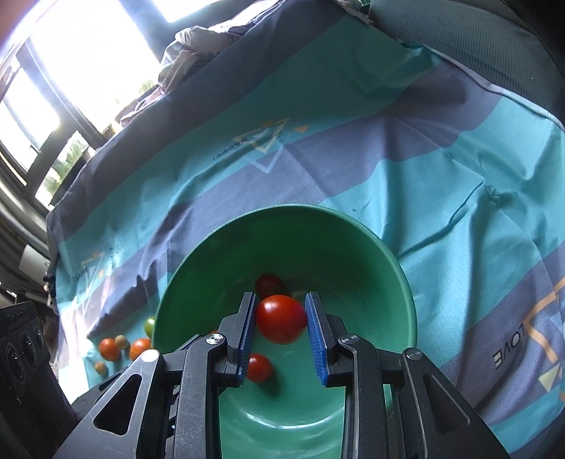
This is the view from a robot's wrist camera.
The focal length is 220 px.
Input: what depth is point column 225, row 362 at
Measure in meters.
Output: It's 0.071 m away.
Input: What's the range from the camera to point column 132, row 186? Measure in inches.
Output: I'd say 18.2 in.
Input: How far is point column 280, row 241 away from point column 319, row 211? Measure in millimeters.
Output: It's about 55 mm.
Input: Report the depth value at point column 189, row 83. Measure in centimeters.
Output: The camera is 39.4 cm from point column 189, row 83.
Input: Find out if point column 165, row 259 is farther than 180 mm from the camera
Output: Yes
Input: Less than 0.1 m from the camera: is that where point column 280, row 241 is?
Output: No
